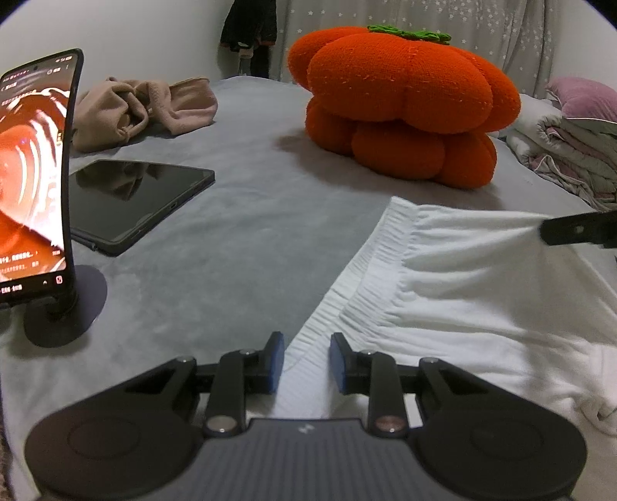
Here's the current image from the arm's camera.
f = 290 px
If you stretched a string from the tablet @ (135,200) straight to the orange pumpkin cushion @ (401,103), how long would it be? Answer in cm. Just the number.
32.0

Need depth of the stand @ (67,315) from the camera. Answer in cm. Just the number.
15.7

How far from the camera would you say the grey bed @ (239,239) is? Answer in cm. Just the number.
23.8

Which one is more in the foreground, the orange pumpkin cushion @ (401,103) or the point at (482,174)?
orange pumpkin cushion @ (401,103)

